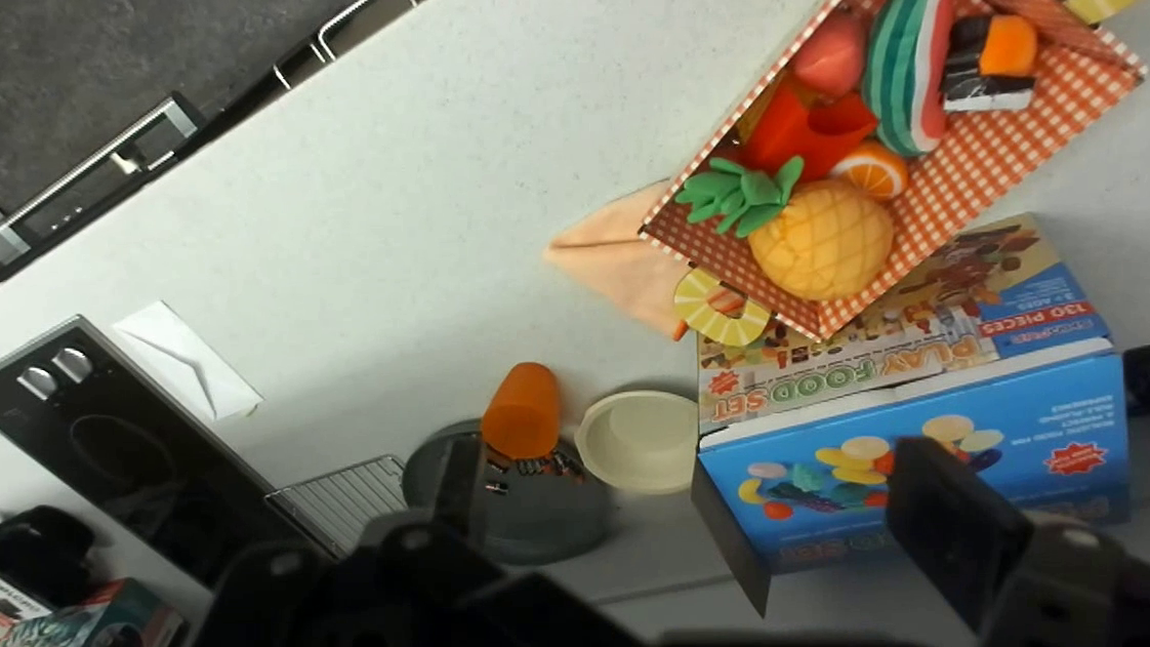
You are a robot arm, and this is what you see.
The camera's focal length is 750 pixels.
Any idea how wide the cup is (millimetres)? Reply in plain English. The span of the cup from edge to edge is 75 mm.
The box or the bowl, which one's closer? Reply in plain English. In this photo, of the bowl and the box, the one closer to the camera is the box.
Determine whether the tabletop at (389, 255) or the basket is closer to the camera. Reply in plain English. Between the tabletop and the basket, the one that comes first in depth is the basket.
